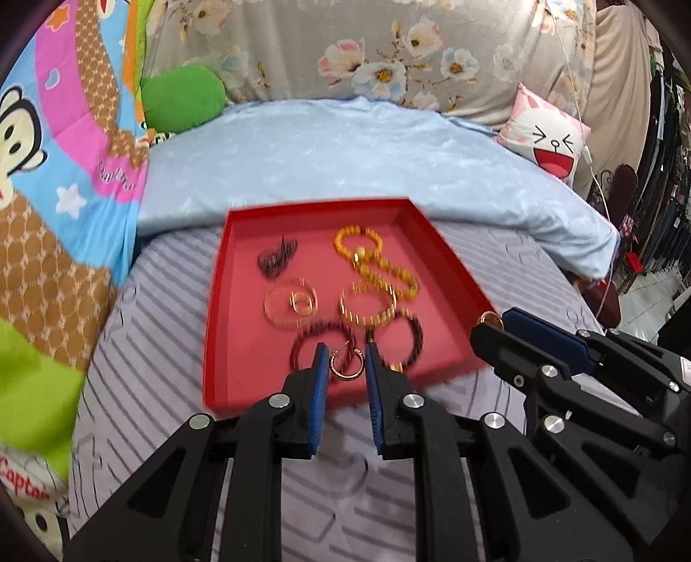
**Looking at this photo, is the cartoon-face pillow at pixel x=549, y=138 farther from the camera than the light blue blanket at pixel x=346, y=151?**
yes

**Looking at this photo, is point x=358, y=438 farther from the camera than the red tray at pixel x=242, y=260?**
no

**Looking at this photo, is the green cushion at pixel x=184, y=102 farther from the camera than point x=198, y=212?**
yes

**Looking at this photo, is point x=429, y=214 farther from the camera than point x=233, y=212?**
yes

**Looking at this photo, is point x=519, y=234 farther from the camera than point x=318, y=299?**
yes

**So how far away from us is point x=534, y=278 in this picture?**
32.2cm

